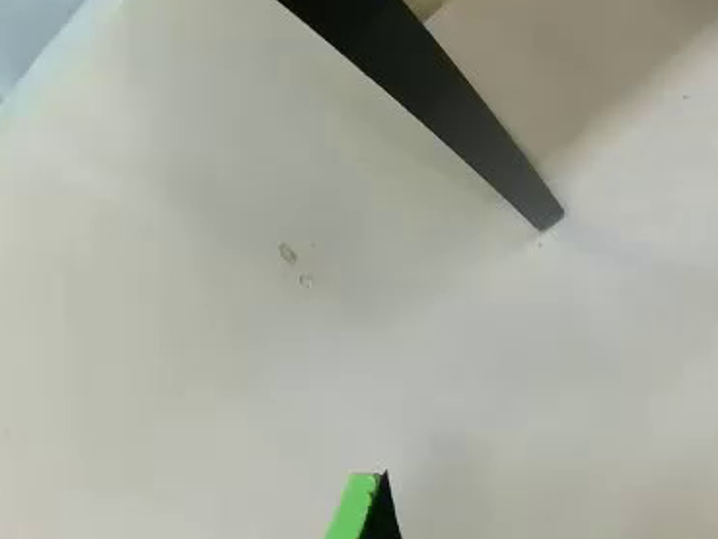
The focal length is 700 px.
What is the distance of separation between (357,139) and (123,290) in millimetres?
96

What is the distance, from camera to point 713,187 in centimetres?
23.0

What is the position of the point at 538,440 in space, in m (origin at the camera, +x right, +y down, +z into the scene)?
(0.058, 0.054, 0.217)

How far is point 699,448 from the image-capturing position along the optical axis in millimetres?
214

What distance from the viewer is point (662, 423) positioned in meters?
0.217

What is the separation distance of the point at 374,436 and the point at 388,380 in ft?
0.061

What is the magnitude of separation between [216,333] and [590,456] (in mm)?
130

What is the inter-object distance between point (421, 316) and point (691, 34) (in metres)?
0.152

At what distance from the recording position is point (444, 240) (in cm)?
23.0

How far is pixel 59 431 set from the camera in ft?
0.743

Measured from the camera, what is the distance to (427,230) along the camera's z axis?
0.756 feet

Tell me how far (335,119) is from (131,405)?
121mm

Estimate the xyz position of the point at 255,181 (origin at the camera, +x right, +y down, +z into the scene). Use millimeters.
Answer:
(-35, -30, 236)

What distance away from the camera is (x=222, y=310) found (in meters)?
0.229

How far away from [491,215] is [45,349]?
0.531 ft

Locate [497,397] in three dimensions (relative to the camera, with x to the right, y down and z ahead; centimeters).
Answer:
(4.5, 4.1, 22.0)

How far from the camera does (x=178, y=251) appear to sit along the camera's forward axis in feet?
0.765

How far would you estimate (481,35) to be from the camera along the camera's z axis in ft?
0.797
